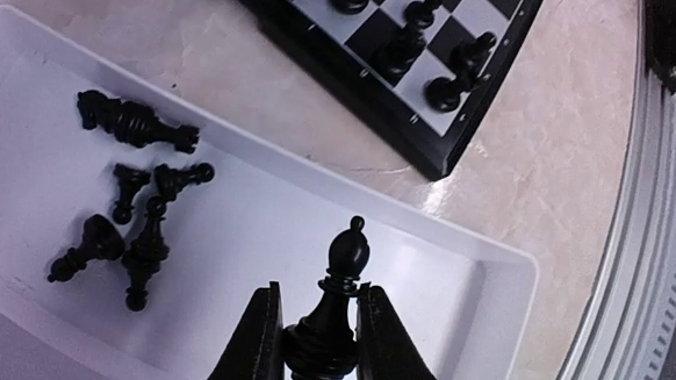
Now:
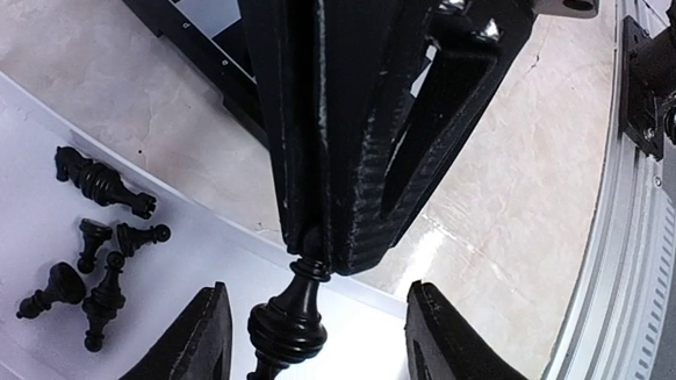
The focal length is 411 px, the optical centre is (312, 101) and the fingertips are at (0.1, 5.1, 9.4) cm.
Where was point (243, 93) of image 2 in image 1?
[284, 17]
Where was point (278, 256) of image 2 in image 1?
[331, 189]
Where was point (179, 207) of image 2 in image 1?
[224, 141]
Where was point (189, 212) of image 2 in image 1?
[236, 145]
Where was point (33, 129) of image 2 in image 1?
[53, 73]
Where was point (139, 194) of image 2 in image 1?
[180, 127]
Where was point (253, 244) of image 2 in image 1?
[304, 177]
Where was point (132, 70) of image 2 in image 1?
[159, 1]
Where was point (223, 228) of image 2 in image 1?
[271, 161]
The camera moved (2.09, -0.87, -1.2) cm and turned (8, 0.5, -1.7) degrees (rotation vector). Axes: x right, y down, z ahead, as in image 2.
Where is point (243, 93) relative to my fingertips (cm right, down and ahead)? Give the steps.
Match in image 1: (284, 17)
Lens distortion: small
Without the rotation = (284, 17) rotated by (-8, -0.5, 1.7) degrees = (283, 75)
Disparity in x = 283 - 243 = 40 px
Pixels from centre = 283 - 312 = -29 px
Depth = (focal length × move right - pixels from centre × move ahead) / disparity = (411 × 2.09 - (-29) × (-1.2)) / 40 = (858.99 - 34.8) / 40 = 824.19 / 40 = 20.6 cm
Right of the camera = (x - centre x) × depth / focal length = (243 - 312) × 20.6 / 411 = -3.5 cm
Down from the camera = (y - centre y) × depth / focal length = (93 - 101) × 20.6 / 411 = -0.4 cm
Offset = (right, down, depth) - fingertips = (-3.5, -0.4, 20.6) - (0.1, 5.1, 9.4) = (-3.6, -5.5, 11.2) cm
Would the fingertips close on that exact spot? no
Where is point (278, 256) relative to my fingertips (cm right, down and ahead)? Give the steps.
Match in image 1: (331, 189)
Lens distortion: small
Without the rotation = (331, 189) rotated by (-8, -0.5, 1.7) degrees = (325, 252)
Disparity in x = 325 - 278 = 47 px
Pixels from centre = 325 - 312 = 13 px
Depth = (focal length × move right - pixels from centre × move ahead) / disparity = (411 × 2.09 - 13 × (-1.2)) / 47 = (858.99 - (-15.6)) / 47 = 874.59 / 47 = 18.6 cm
Right of the camera ≈ -1.7 cm
Down from the camera ≈ 7.3 cm
Offset = (right, down, depth) - fingertips = (-1.7, 7.3, 18.6) - (0.1, 5.1, 9.4) = (-1.8, 2.2, 9.2) cm
Would the fingertips close on that exact spot? no
